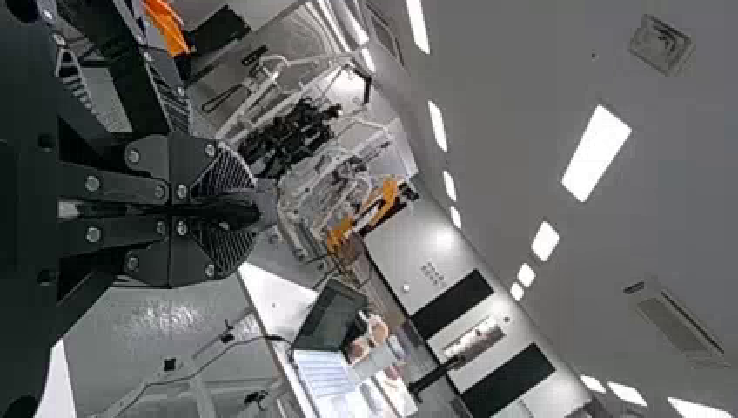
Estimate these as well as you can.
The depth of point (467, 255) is 26 feet.
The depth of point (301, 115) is 11 feet.
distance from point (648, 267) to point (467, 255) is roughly 15 feet
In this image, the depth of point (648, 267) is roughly 11 feet.
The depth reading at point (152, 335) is 6 feet.
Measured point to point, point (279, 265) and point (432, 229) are 15 feet apart.
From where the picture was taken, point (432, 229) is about 26 feet away.
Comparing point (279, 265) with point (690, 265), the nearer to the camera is point (690, 265).
